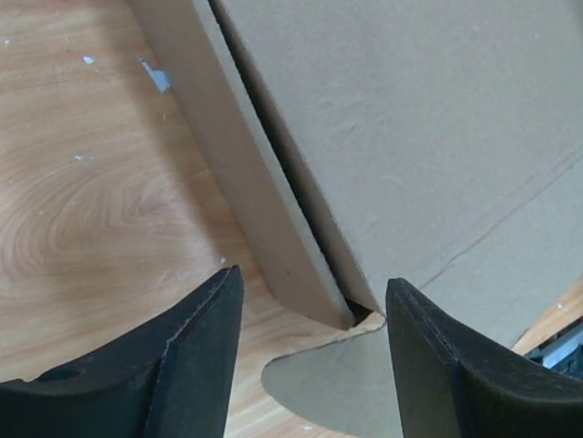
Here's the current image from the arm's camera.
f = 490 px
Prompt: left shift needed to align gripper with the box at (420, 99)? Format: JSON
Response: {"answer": false}

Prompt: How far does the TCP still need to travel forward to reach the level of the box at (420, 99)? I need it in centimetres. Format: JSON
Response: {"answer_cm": 8.1}

